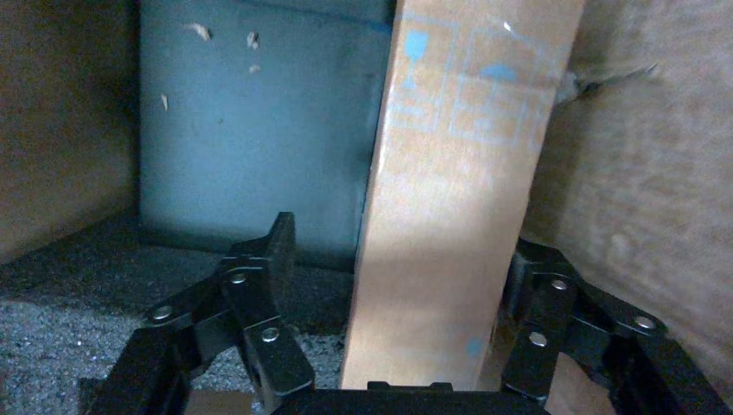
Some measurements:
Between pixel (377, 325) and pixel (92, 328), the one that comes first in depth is pixel (377, 325).
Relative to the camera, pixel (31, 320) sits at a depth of 7.2 inches.
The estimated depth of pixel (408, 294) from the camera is 4.9 inches.
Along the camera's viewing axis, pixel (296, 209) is 10.9 inches out.
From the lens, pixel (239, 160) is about 10.4 inches away.
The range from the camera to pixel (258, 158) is 10.4 inches.
